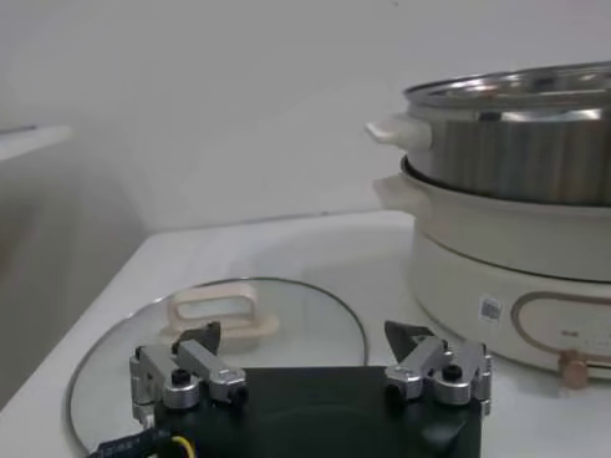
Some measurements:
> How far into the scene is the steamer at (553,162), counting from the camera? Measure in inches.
11 in
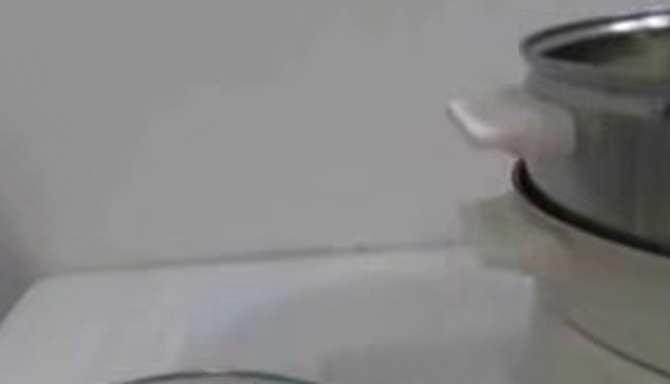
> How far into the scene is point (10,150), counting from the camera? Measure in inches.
28 in
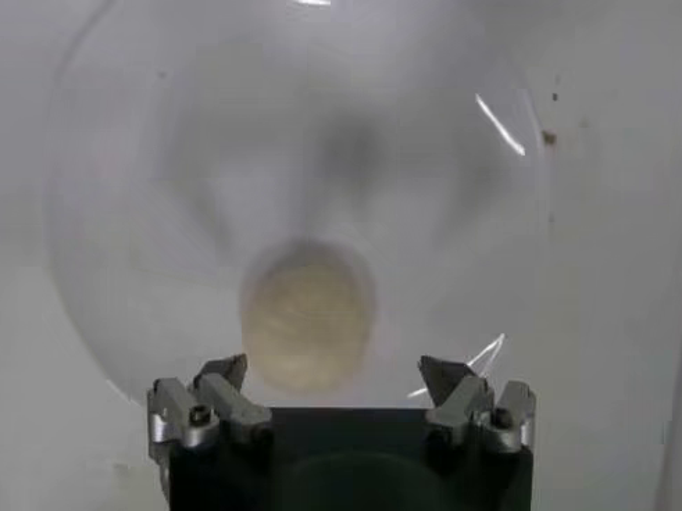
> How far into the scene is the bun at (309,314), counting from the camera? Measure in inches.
12 in
